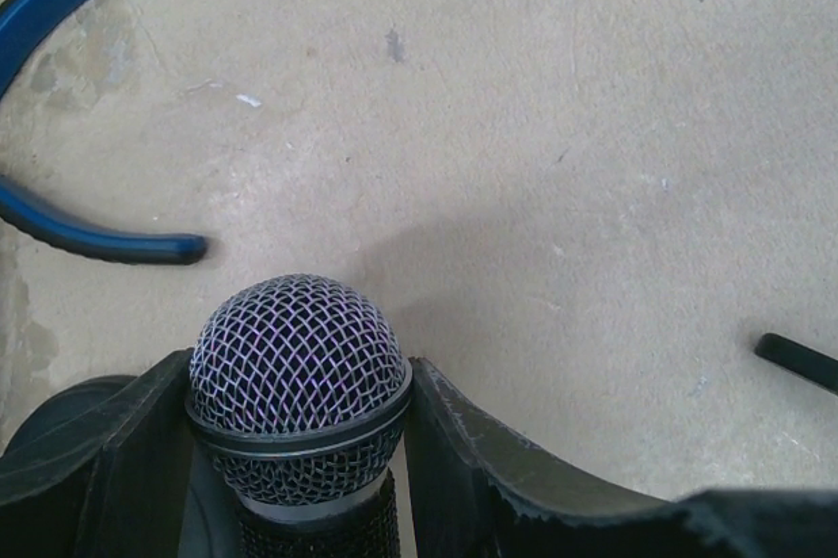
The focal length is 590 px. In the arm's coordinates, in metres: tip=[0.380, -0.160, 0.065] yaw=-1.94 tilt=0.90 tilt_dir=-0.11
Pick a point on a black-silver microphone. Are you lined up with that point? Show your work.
Black-silver microphone: pixel (298, 367)
Where the gripper would land if lowered vertically: (303, 365)
Gap right in the picture ≈ 0.010 m
Gap up in the picture ≈ 0.005 m
Picture right, in the arm's axes = (cos(yaw), sin(yaw)) = (cos(-1.94), sin(-1.94)) = (-0.361, -0.933)
Picture up, in the arm's axes = (-sin(yaw), cos(yaw)) = (0.933, -0.361)
Move = gap right · picture right + gap up · picture up = 0.010 · (-0.361, -0.933) + 0.005 · (0.933, -0.361) = (0.001, -0.011) m
Goal = tip + move = (0.380, -0.160) + (0.001, -0.011) = (0.381, -0.171) m
Length of the move = √(0.001² + (-0.011)²) = 0.011 m
Lined up (within 0.02 m)? 0.011 < 0.02, so yes
